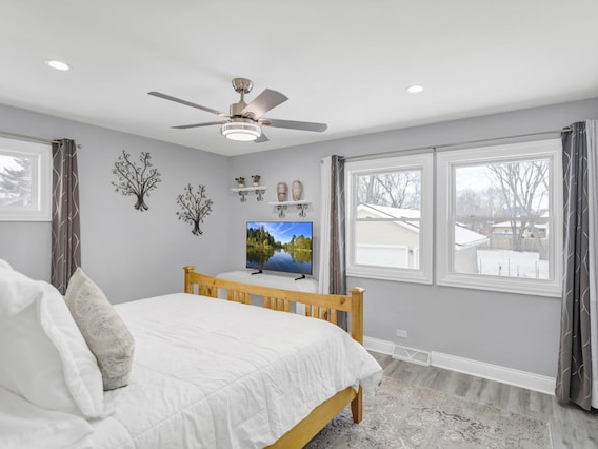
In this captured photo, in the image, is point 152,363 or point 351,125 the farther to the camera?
point 351,125

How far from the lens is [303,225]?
4398 mm

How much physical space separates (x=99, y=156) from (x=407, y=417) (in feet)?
13.0

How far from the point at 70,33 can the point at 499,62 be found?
8.77 ft

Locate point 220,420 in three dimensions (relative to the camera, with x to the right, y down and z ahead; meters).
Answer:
(-0.33, 0.82, 1.46)

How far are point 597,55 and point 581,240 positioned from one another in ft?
4.46

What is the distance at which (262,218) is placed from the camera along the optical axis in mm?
4962

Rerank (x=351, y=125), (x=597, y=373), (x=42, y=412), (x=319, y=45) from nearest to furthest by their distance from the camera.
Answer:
(x=42, y=412), (x=319, y=45), (x=597, y=373), (x=351, y=125)

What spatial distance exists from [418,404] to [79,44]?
349 cm

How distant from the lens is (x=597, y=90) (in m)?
2.62

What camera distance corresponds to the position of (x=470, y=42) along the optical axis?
2.02 meters

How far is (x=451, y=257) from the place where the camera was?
348 centimetres

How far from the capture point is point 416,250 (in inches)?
148

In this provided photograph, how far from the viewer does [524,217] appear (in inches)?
124

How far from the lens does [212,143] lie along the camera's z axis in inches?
182

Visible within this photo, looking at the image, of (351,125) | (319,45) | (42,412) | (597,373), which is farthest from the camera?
(351,125)

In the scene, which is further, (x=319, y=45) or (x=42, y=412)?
(x=319, y=45)

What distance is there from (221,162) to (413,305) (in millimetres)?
3424

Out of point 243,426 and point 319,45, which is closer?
point 243,426

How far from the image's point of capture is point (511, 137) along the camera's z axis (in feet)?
10.2

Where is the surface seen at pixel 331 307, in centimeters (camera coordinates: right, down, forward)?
(24, 60, 250)

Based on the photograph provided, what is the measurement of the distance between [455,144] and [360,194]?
1217mm

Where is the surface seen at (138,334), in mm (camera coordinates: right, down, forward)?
(-989, 679, 2150)
